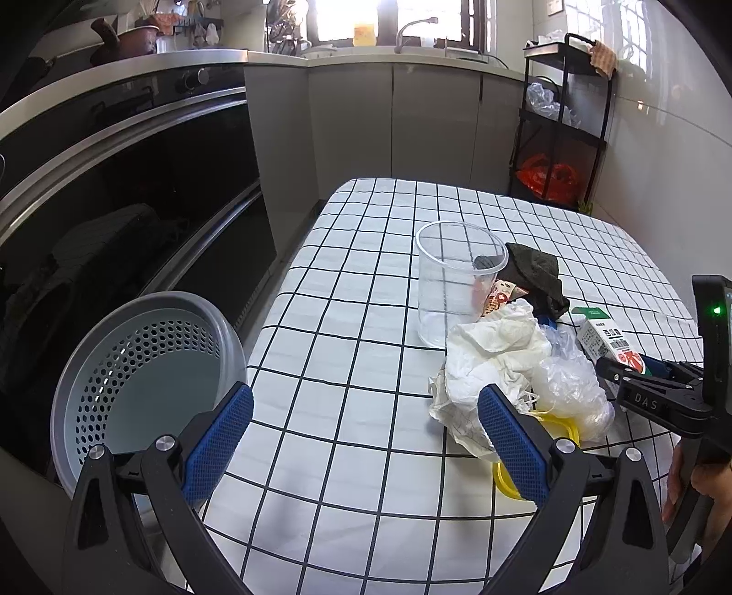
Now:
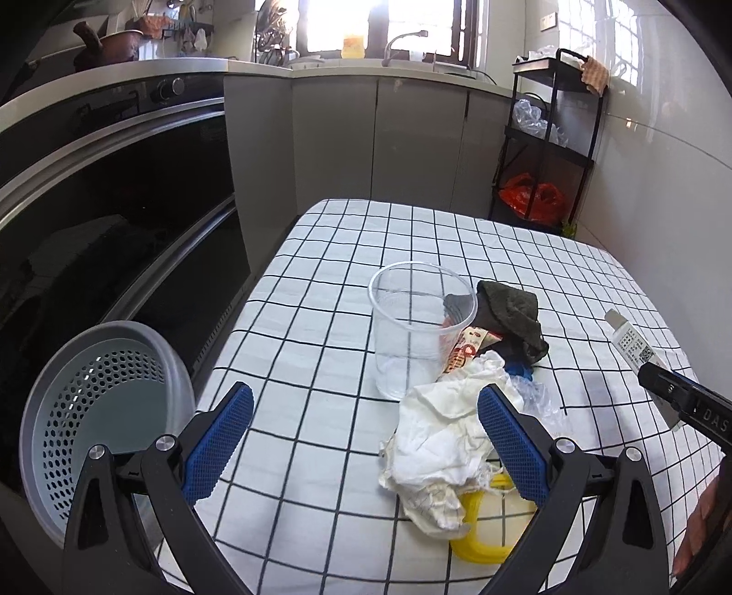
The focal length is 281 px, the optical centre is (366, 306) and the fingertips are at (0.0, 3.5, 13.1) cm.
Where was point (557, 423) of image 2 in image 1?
[581, 364]
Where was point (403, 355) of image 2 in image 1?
[440, 310]
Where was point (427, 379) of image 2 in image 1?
[466, 323]
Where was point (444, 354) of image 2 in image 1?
[478, 305]
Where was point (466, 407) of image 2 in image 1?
[504, 343]
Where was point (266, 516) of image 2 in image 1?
[320, 460]
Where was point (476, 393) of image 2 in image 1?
[511, 332]
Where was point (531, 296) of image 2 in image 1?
[551, 257]
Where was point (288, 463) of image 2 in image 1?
[341, 407]
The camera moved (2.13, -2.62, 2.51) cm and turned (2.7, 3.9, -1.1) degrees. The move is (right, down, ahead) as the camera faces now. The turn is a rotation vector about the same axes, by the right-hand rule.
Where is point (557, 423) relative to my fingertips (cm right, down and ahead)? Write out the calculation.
In image 1: (581, 364)
Lens distortion: too large to triangulate
Depth: about 15.6 cm
Right of the camera: about 13.8 cm
Down from the camera: about 8.5 cm
From the fingertips = (right, down, depth) - fingertips = (13.8, 8.5, 15.6) - (0.0, 3.5, 13.1) = (13.8, 5.0, 2.5) cm
Would the fingertips close on that exact spot? no
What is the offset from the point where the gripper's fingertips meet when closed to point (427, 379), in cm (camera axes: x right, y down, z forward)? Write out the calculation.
In image 1: (466, 323)
Lens distortion: small
Without the rotation = (466, 323) rotated by (-2.7, -3.9, 1.1) degrees = (445, 338)
Parallax in y = 338 - 379 = -41 px
Pixels from centre = 338 - 306 = 32 px
Depth = (focal length * move down - pixels from centre * move ahead) / parallax = (281 * (-2.62) - 32 * 2.51) / (-41) = (-736.22 - 80.32) / (-41) = -816.54 / (-41) = 19.9 cm
Right of the camera: about 4.5 cm
Down from the camera: about 5.4 cm
From the fingertips = (right, down, depth) - fingertips = (4.5, 5.4, 19.9) - (0.0, 3.5, 13.1) = (4.5, 1.9, 6.8) cm
Would the fingertips close on that exact spot? no
